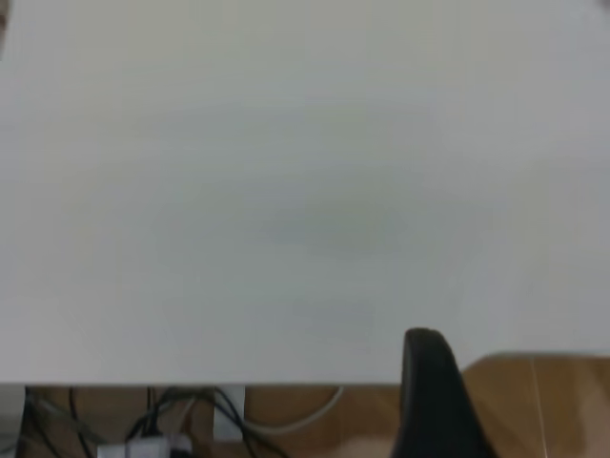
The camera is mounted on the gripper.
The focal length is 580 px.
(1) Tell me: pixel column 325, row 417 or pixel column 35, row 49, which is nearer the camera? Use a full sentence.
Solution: In the comparison between pixel column 325, row 417 and pixel column 35, row 49, the closer to the camera is pixel column 35, row 49.
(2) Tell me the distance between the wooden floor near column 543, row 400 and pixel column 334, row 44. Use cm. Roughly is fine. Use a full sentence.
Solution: The 3D distance between the wooden floor near column 543, row 400 and pixel column 334, row 44 comes to 95 cm.
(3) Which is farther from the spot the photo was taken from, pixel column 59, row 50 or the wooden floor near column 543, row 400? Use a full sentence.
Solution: In this photo, of pixel column 59, row 50 and the wooden floor near column 543, row 400, the more distant one is the wooden floor near column 543, row 400.
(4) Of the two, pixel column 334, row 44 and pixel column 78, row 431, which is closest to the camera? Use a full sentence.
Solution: Between pixel column 334, row 44 and pixel column 78, row 431, the lens is nearest to pixel column 334, row 44.
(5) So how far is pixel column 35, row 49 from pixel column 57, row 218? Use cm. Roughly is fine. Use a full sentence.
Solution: The vector from pixel column 35, row 49 to pixel column 57, row 218 has a length of 19 cm.
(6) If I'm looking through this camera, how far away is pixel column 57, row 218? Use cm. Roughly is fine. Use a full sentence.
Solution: Pixel column 57, row 218 has a depth from the camera of 50 cm.
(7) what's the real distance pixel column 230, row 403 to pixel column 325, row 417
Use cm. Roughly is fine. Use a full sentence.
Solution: The 3D distance between pixel column 230, row 403 and pixel column 325, row 417 comes to 20 cm.
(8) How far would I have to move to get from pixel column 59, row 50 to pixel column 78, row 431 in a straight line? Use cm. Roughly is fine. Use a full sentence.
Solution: The segment joining pixel column 59, row 50 and pixel column 78, row 431 has a length of 86 cm.
